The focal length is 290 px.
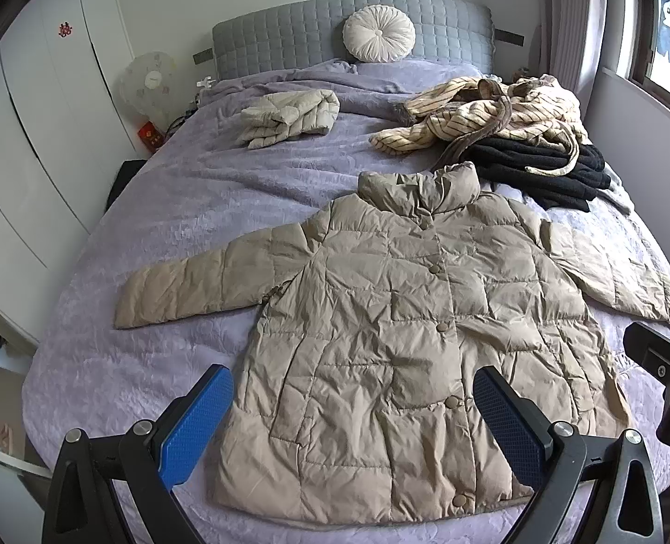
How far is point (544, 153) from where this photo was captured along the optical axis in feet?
1.73

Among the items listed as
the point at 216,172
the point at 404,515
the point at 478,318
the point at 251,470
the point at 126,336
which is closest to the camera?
the point at 404,515

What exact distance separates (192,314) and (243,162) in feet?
1.79

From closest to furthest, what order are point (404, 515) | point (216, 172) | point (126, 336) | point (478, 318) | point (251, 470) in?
point (404, 515) < point (251, 470) < point (478, 318) < point (126, 336) < point (216, 172)

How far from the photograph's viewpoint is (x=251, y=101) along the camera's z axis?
114.5cm

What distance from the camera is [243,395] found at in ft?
1.09

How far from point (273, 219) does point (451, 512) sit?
1.967ft

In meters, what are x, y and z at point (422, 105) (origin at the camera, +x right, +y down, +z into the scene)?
(0.259, -0.511, 0.733)

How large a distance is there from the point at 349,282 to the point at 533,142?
0.60 meters

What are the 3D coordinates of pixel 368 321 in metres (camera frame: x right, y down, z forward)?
(0.046, 0.068, 0.390)

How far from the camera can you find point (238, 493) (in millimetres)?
239

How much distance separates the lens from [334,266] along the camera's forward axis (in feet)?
1.51

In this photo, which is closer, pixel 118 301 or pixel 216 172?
pixel 118 301

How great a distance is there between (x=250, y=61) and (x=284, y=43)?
233mm

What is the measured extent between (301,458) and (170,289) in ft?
1.32

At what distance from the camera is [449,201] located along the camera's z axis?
492mm

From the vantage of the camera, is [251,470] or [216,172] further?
[216,172]

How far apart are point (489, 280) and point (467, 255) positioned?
2.53 inches

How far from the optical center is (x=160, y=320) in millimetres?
458

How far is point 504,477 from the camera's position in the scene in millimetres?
210

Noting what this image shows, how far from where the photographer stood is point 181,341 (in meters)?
0.44

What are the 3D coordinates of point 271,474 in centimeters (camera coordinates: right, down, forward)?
(-7.5, 22.7, 25.9)

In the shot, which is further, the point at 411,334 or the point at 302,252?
the point at 302,252
